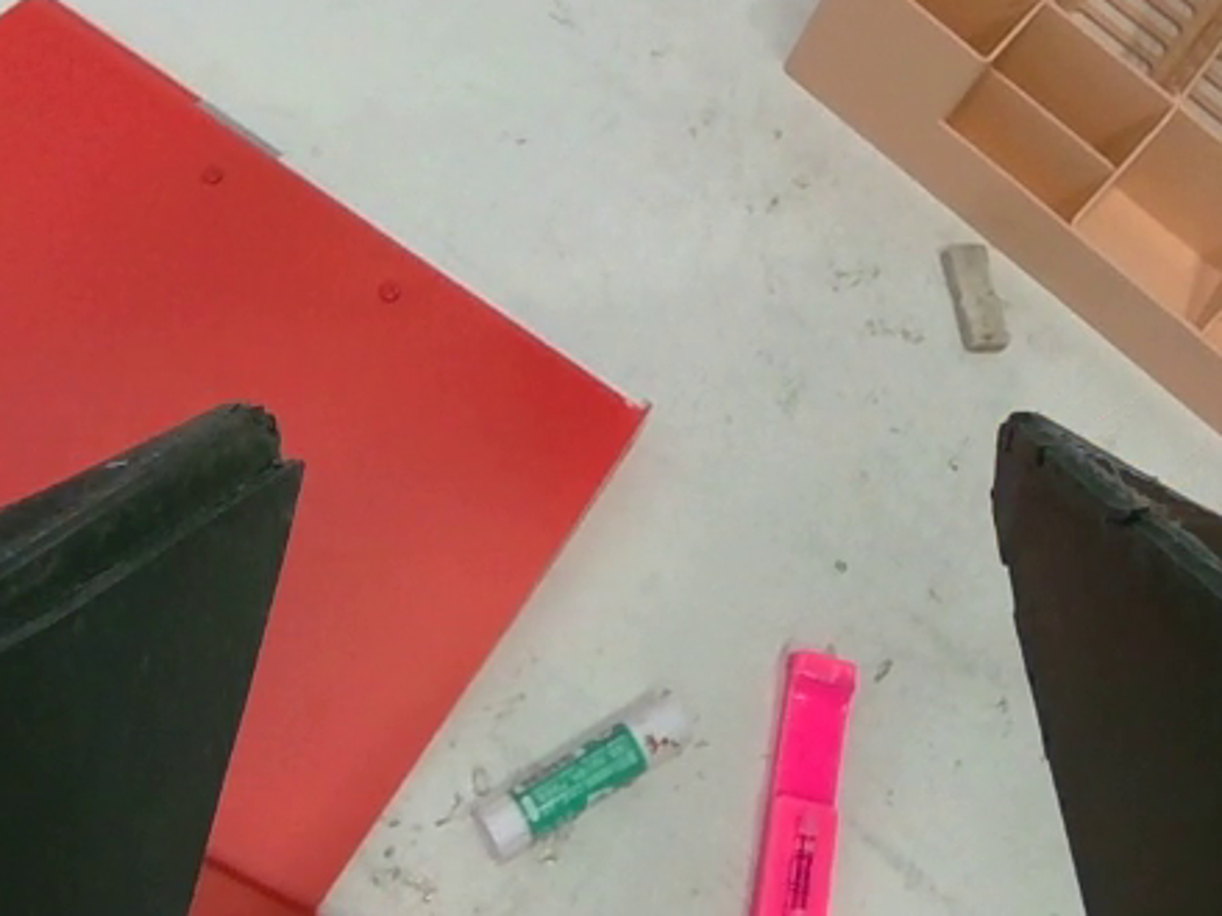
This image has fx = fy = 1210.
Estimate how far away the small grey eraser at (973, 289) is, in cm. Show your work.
Physical size ≈ 5.5 cm
Opposite edges: (962, 246), (989, 351)
Size in the image = √((989 - 962)² + (351 - 246)²) = 108 px
Depth = focal length × physical size / size in the image = 1210 × 5.5 / 108 = 61.6 cm
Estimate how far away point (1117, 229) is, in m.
0.612
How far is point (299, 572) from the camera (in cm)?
43.7
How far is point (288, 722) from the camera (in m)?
0.415
